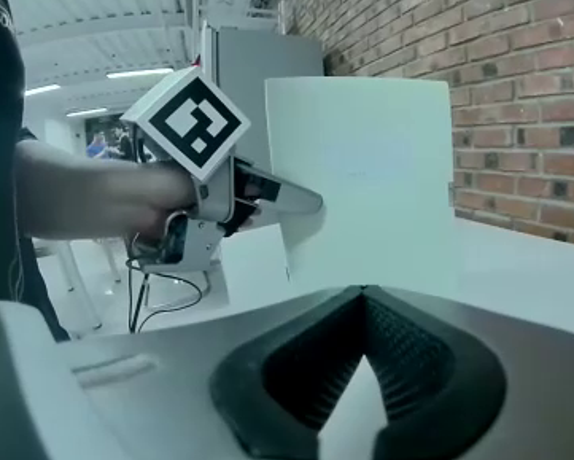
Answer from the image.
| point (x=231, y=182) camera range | 199 mm |
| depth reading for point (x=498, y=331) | 57 mm |
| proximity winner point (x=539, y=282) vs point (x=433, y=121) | point (x=433, y=121) |
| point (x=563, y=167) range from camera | 277 mm |
